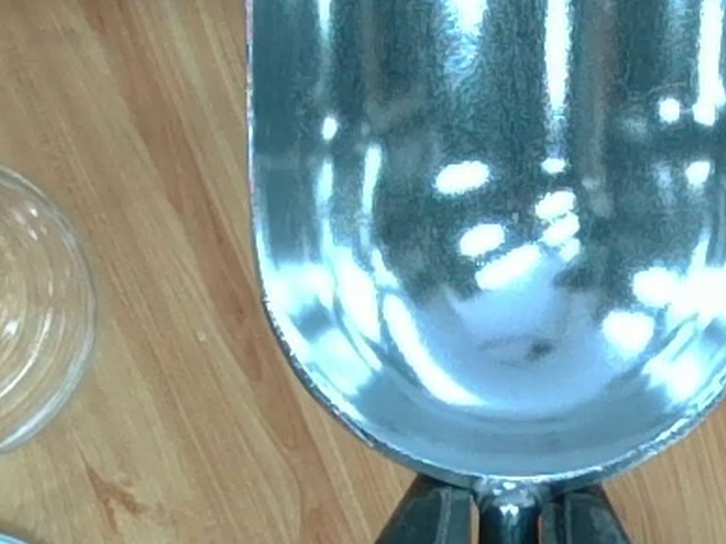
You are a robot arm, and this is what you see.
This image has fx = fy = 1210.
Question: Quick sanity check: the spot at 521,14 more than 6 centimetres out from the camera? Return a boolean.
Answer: true

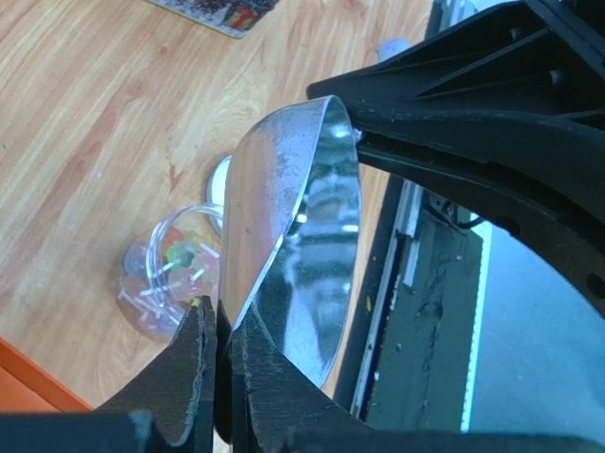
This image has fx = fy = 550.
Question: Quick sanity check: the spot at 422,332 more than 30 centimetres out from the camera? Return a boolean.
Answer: true

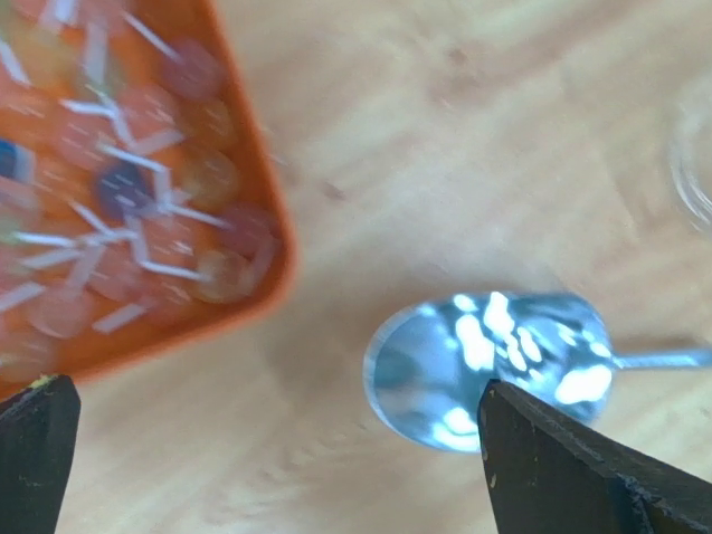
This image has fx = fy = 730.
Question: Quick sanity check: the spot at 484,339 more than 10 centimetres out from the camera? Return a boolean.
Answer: true

